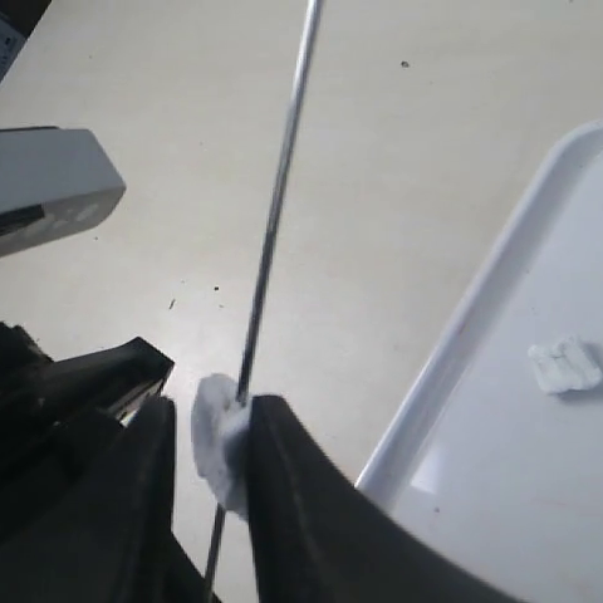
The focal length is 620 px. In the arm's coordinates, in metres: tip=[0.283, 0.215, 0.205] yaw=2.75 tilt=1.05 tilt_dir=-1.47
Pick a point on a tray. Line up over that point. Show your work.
Tray: at (521, 478)
Spot straight below the gripper: (527, 548)
Gap right in the picture ≈ 0.004 m
Gap up in the picture ≈ 0.029 m
Picture right, in the arm's axes = (cos(yaw), sin(yaw)) = (cos(2.75), sin(2.75)) = (-0.924, 0.382)
Picture up, in the arm's axes = (-sin(yaw), cos(yaw)) = (-0.382, -0.924)
Move = gap right * picture right + gap up * picture up = 0.004 * (-0.924, 0.382) + 0.029 * (-0.382, -0.924) = (-0.015, -0.025) m
Goal = tip + move = (0.283, 0.215) + (-0.015, -0.025) = (0.268, 0.190) m
Length of the move = sqrt((-0.015)^2 + (-0.025)^2) = 0.029 m
Lined up before moving (within 0.02 m)? 0.029 >= 0.02, so no
